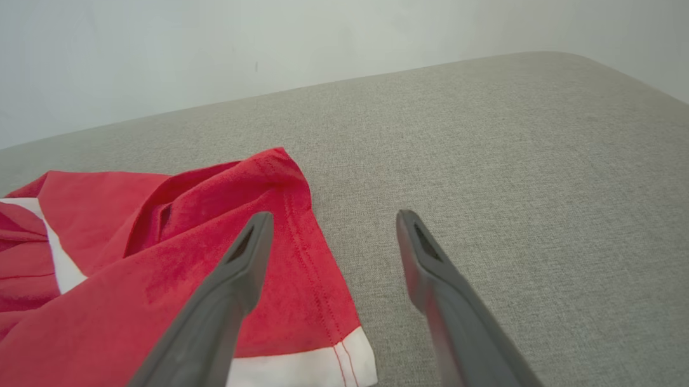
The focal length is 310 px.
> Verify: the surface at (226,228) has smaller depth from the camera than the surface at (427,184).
yep
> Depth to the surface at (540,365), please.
13.4 cm
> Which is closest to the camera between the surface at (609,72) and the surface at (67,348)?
the surface at (67,348)
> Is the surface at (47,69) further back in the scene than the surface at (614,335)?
yep
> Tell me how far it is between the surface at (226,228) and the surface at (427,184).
13.5 cm
